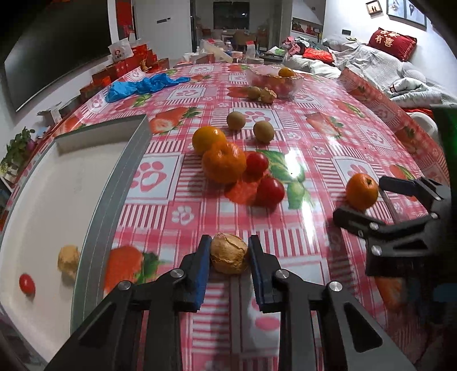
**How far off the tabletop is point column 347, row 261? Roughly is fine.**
0.00 meters

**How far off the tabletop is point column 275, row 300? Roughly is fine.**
0.05 meters

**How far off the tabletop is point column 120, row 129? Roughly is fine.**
0.02 meters

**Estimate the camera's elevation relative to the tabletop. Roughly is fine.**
0.13 meters

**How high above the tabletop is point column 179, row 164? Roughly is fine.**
0.00 meters

